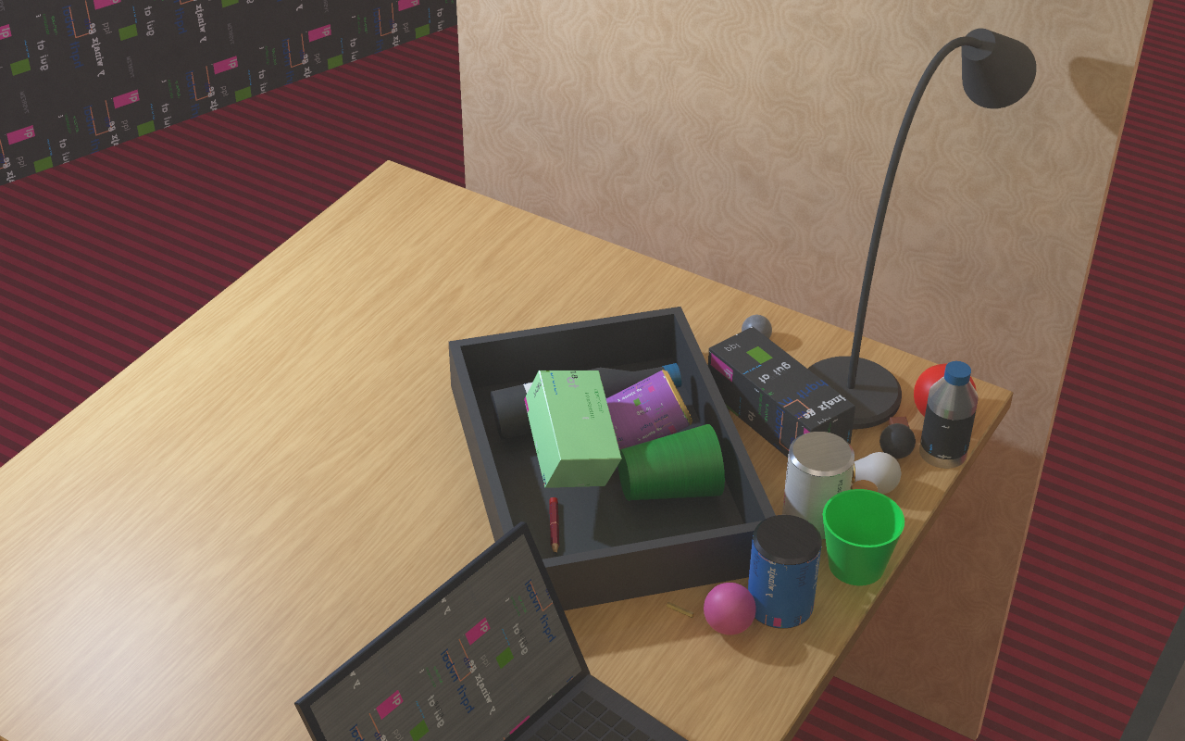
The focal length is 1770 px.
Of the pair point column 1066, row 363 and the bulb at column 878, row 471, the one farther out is point column 1066, row 363.
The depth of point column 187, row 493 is 2.10 m.
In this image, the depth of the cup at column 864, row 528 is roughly 2.03 m.
